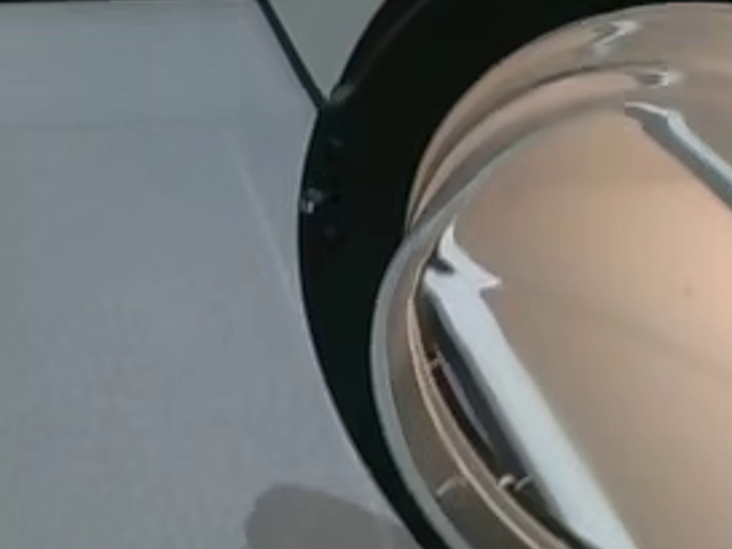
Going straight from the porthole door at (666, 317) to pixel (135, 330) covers 69.1 centimetres.
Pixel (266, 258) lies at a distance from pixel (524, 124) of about 74.2 centimetres.
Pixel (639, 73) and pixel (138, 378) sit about 66.7 centimetres from each other.
